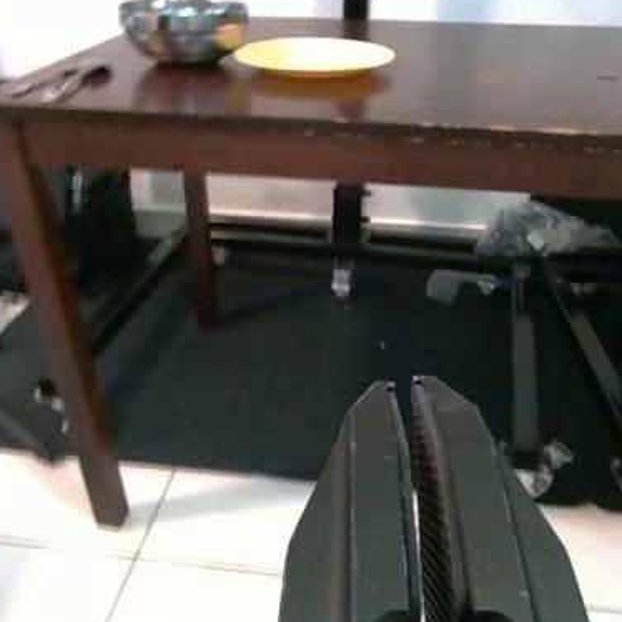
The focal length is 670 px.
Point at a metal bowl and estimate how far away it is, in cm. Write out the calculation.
Pixel: (182, 27)
Endpoints: (123, 30), (245, 30)
Size in pixels = 245 − 123 = 122 px
True size ≈ 14.5 cm
Distance from the camera = focal length × true size / size in pixels = 670 × 14.5 / 122 = 79.6 cm
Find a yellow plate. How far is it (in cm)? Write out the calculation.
Pixel: (315, 54)
Endpoints: (232, 58), (394, 58)
Size in pixels = 394 − 232 = 162 px
True size ≈ 20.7 cm
Distance from the camera = focal length × true size / size in pixels = 670 × 20.7 / 162 = 85.6 cm
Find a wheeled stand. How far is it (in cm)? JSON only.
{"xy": [607, 376], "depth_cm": 117.8}
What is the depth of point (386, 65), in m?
0.847
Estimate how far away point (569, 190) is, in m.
0.639
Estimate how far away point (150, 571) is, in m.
0.963
